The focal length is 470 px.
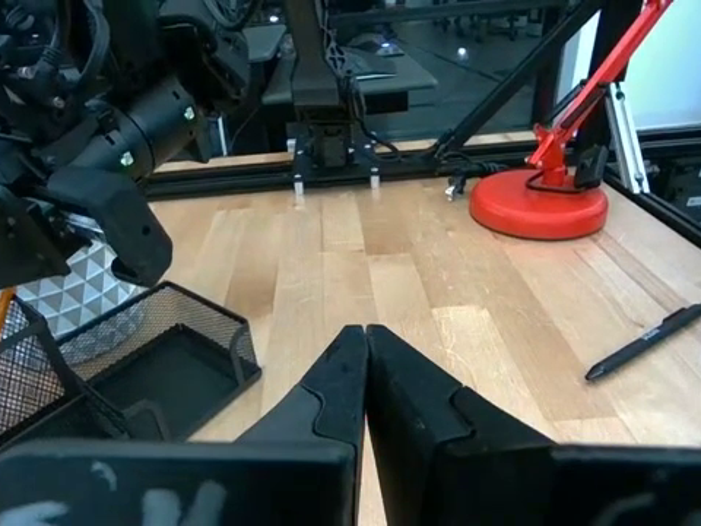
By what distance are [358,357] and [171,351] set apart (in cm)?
33.1

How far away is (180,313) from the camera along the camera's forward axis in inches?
15.49

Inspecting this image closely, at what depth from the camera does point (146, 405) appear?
0.272 meters

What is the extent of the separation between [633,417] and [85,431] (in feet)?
1.168

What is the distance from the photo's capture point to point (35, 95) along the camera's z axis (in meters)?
0.227

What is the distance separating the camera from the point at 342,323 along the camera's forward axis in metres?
0.407

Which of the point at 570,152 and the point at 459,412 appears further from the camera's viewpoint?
the point at 570,152

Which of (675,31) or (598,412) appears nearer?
(598,412)

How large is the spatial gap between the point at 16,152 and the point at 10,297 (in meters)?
0.098

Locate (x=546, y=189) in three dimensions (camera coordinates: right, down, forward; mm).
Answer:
(219, -82, 543)

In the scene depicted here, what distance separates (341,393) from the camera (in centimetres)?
7.2

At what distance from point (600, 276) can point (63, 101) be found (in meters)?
0.445

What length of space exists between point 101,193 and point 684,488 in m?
0.224

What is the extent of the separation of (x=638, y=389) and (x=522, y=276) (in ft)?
0.488

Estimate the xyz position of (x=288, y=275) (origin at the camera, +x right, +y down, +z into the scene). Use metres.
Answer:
(-0.064, 0.013, 0.478)

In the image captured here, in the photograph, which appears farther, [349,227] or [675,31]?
[675,31]

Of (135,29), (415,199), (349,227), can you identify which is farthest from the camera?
(415,199)

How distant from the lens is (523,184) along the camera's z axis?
570 millimetres

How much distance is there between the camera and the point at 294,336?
0.394 metres

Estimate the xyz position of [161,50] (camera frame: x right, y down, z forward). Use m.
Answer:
(-0.117, -0.132, 0.286)

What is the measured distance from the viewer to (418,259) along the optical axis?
49.4cm

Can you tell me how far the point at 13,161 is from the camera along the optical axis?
0.237 metres

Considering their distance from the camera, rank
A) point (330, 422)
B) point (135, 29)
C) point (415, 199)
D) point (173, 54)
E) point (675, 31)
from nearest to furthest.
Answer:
1. point (330, 422)
2. point (135, 29)
3. point (173, 54)
4. point (415, 199)
5. point (675, 31)
